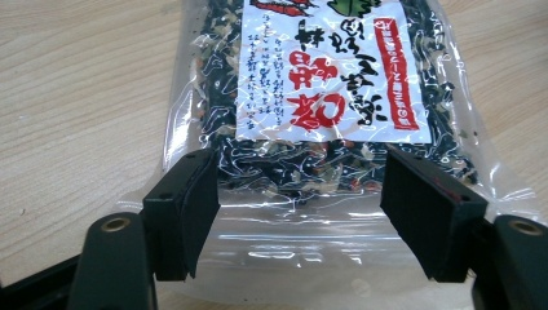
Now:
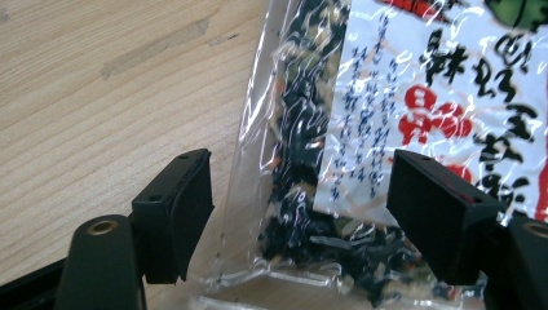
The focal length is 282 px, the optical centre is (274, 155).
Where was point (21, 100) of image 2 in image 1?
[98, 20]
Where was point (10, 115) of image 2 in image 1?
[89, 30]
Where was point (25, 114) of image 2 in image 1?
[100, 30]
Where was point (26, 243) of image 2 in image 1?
[95, 116]
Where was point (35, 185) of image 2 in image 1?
[104, 78]
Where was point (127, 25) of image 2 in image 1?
out of view
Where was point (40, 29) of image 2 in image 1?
out of view
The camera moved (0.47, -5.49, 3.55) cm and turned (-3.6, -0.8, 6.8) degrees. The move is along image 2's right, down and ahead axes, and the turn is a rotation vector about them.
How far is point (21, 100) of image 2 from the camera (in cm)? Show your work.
In image 1: (98, 20)
Lens distortion: small
Without the rotation = (98, 20) rotated by (3.6, 0.8, -6.8) degrees = (82, 21)
Shift in y = 21 - 100 = -79 px
Pixels from centre = 21 - 155 = -134 px
Depth = (focal length * move down - pixels from centre * move ahead) / shift = (282 * (-5.49) - (-134) * 3.55) / (-79) = (-1548.18 - (-475.7)) / (-79) = -1072.48 / (-79) = 13.6 cm
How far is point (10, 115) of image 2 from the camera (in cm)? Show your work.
In image 1: (89, 30)
Lens distortion: small
Without the rotation = (89, 30) rotated by (3.6, 0.8, -6.8) degrees = (75, 33)
Shift in y = 33 - 115 = -82 px
Pixels from centre = 33 - 155 = -122 px
Depth = (focal length * move down - pixels from centre * move ahead) / shift = (282 * (-5.49) - (-122) * 3.55) / (-82) = (-1548.18 - (-433.1)) / (-82) = -1115.08 / (-82) = 13.6 cm
